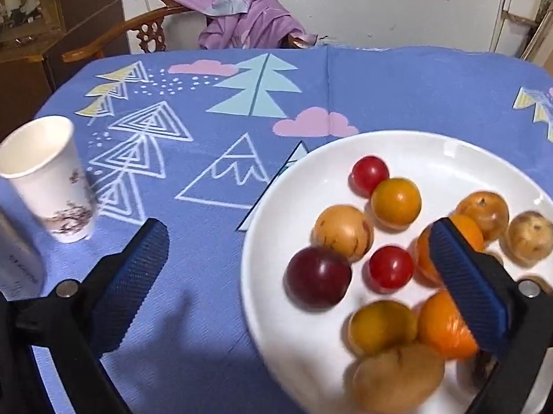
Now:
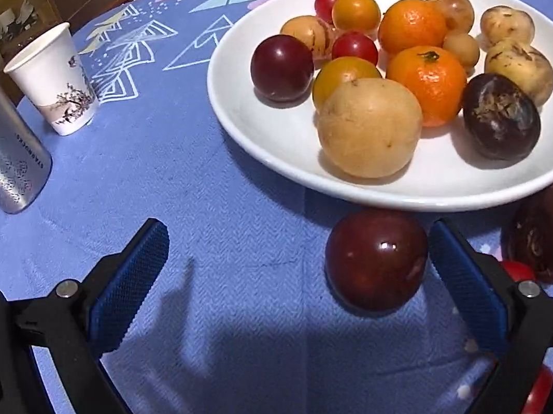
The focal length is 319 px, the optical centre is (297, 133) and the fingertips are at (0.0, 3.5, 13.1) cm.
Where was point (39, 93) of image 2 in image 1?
[35, 204]
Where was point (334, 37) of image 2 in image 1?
[372, 240]
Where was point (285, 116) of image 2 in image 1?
[313, 325]
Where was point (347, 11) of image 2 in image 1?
[390, 203]
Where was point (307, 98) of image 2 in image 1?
[338, 309]
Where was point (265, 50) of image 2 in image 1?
[305, 262]
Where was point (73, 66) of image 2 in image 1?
[75, 181]
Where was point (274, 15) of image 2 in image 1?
[310, 182]
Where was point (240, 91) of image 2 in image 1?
[270, 288]
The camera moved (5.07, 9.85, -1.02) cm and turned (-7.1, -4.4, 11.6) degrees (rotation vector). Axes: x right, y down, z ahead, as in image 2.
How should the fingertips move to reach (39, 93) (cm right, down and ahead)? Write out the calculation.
Same point in image 1: (35, 204)
Lens distortion: too large to triangulate
Depth by eye: about 19.8 cm
Right of the camera: about -21.4 cm
Down from the camera: about -3.3 cm
From the fingertips = (right, down, depth) - fingertips = (-21.4, -3.3, 19.8) - (0.0, 3.5, 13.1) = (-21.4, -6.8, 6.7) cm
Is that point where the fingertips would close? no
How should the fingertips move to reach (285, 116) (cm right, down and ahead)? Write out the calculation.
Same point in image 1: (313, 325)
Lens distortion: too large to triangulate
Depth by eye: about 18.9 cm
Right of the camera = (x - centre x) * depth / focal length = (285 - 297) * 18.9 / 319 = -0.7 cm
Down from the camera = (y - centre y) * depth / focal length = (116 - 133) * 18.9 / 319 = -1.0 cm
From the fingertips = (right, down, depth) - fingertips = (-0.7, -1.0, 18.9) - (0.0, 3.5, 13.1) = (-0.7, -4.5, 5.8) cm
Is that point where the fingertips would close? no
